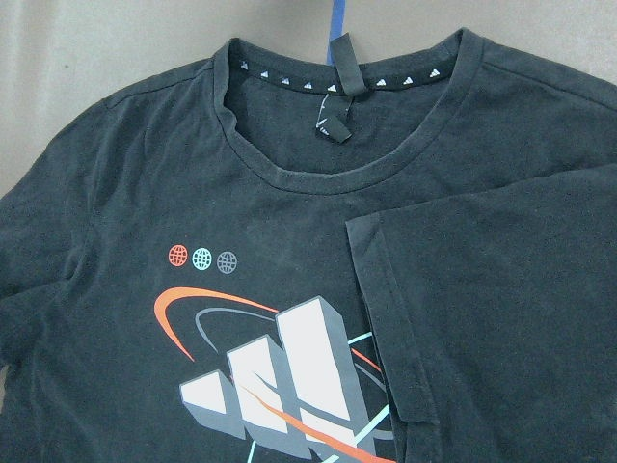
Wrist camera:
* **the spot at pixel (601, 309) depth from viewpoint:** 26.5cm
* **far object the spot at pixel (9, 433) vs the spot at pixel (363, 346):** the spot at pixel (9, 433)
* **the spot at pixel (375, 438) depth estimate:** 30.1cm
